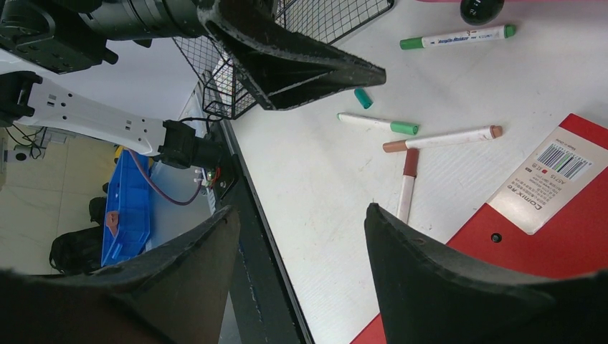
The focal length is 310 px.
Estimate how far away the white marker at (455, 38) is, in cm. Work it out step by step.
Real size ≈ 11.9 cm
Edge pixels: (401, 46), (514, 30)
Size in the image = √((514 - 401)² + (46 - 30)²) = 114 px
Distance = focal length × real size / size in the image = 310 × 11.9 / 114 = 32.4 cm
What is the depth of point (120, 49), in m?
0.739
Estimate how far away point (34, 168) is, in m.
2.690
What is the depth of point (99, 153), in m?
3.270
